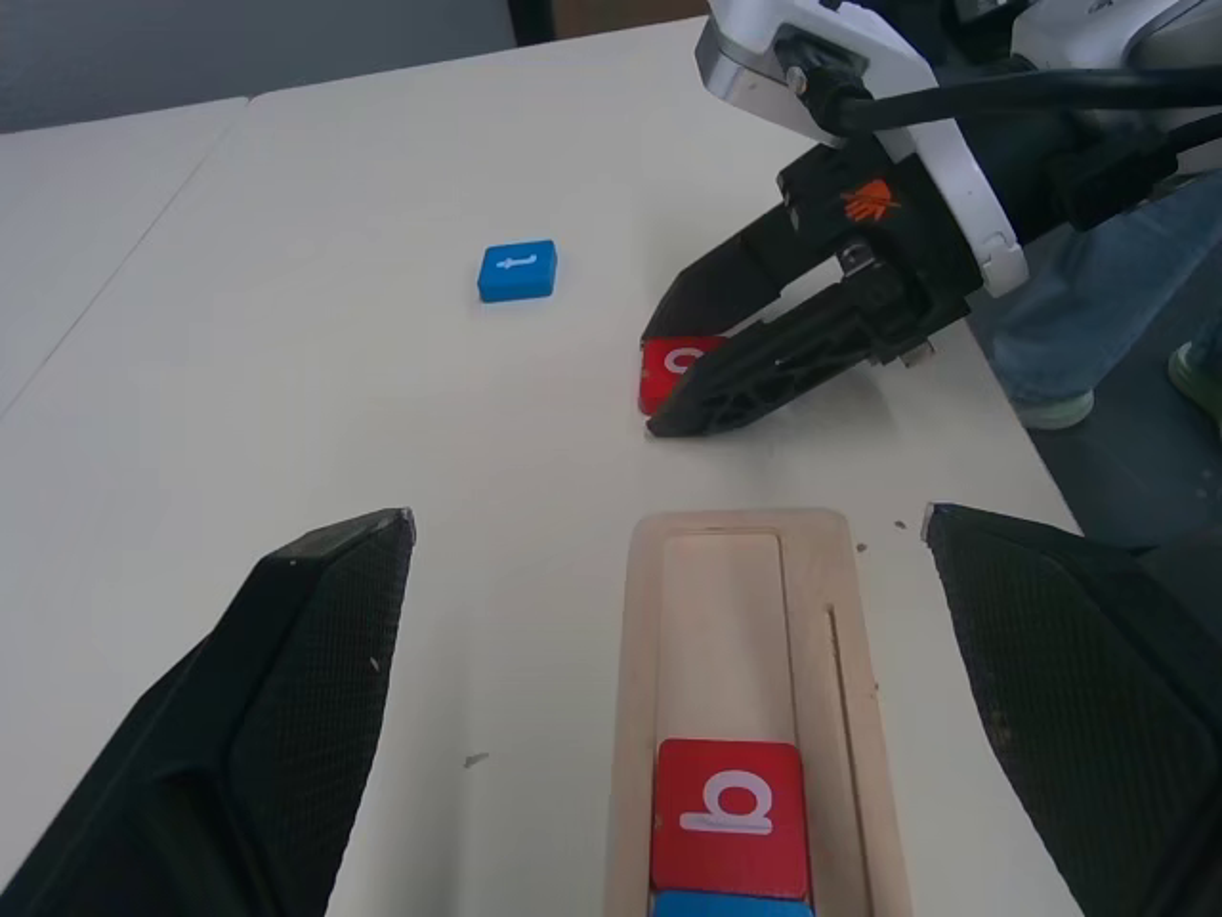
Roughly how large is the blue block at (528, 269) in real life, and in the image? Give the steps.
Real span: about 3.1 cm
Edges: (481, 275), (555, 267)
Span in the image = sqrt((555 - 481)^2 + (275 - 267)^2) = 74 px
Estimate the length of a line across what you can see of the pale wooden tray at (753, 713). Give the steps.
Real span: about 5.8 cm
Edges: (617, 713), (879, 713)
Span in the image = 879 - 617 = 262 px
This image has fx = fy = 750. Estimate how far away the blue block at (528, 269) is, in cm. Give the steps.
Depth = focal length * real span / span in the image = 750 * 3.1 / 74 = 31.4 cm
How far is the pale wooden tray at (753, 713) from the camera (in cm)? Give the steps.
Depth = focal length * real span / span in the image = 750 * 5.8 / 262 = 16.6 cm
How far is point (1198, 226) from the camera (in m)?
0.790
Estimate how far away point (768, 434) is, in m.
0.229
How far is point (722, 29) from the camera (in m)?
0.198
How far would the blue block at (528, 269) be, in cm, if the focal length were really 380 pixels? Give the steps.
Depth = focal length * real span / span in the image = 380 * 3.1 / 74 = 15.9 cm
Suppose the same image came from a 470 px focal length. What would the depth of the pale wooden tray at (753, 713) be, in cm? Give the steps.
Depth = focal length * real span / span in the image = 470 * 5.8 / 262 = 10.4 cm
